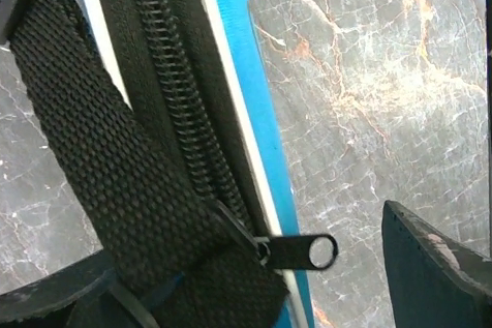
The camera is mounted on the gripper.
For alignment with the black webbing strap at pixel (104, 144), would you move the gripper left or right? Left
